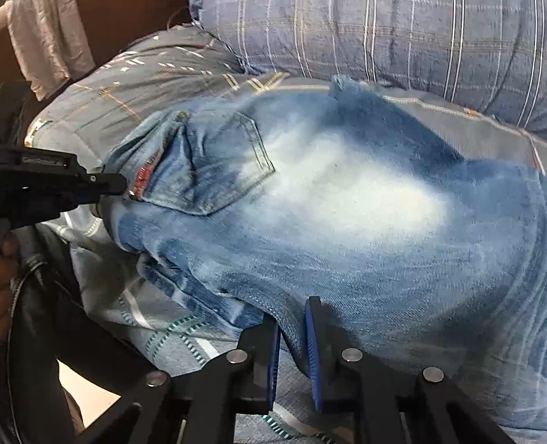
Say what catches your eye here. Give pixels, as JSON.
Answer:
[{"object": "jeans", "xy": [370, 211]}, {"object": "pale cloth", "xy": [47, 31]}, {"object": "big blue checked pillow", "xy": [413, 9]}]

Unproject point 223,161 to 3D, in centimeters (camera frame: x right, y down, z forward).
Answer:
(-4.4, -5.3, 22.6)

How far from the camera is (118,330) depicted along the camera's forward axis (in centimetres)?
19.1

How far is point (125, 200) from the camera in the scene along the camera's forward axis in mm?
213

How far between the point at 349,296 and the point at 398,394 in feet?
0.281

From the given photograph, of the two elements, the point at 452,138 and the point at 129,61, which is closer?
the point at 452,138

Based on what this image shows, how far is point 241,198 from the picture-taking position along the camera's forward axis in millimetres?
205

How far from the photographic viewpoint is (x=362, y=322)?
0.439ft

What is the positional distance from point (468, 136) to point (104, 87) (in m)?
0.641

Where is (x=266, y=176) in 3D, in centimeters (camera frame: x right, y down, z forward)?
(-0.6, -3.7, 21.2)

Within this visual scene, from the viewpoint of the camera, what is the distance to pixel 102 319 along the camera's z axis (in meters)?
0.190

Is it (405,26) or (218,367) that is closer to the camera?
(218,367)

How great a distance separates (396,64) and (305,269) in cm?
41.9

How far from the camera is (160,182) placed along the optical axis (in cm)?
21.6

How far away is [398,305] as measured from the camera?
13.1 centimetres

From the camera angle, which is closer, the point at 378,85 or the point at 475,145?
the point at 475,145

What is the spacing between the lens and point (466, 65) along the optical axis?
29.1 cm

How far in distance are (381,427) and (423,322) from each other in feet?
0.302
